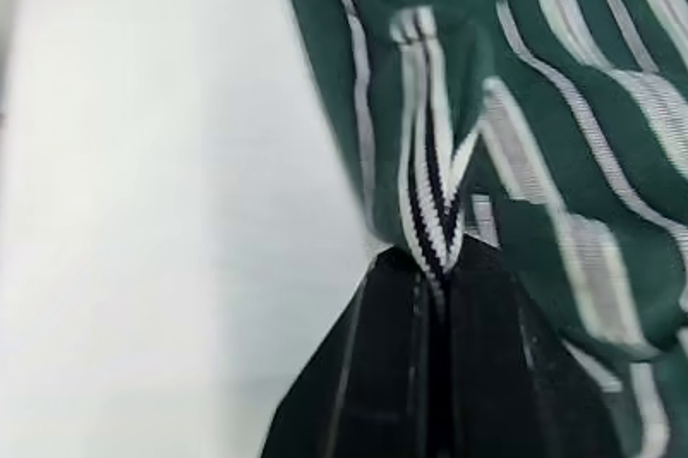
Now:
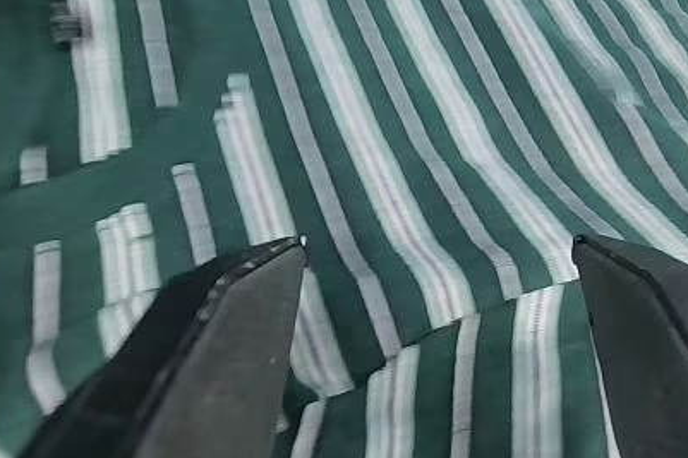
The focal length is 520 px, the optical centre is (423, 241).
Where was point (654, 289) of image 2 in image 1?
on the gripper
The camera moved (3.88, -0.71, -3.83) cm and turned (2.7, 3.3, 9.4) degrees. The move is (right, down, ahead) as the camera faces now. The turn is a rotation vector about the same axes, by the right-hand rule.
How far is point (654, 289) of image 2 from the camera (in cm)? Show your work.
Same point in image 1: it moves with the camera, so can't triangulate
Depth ~ 7.0 cm
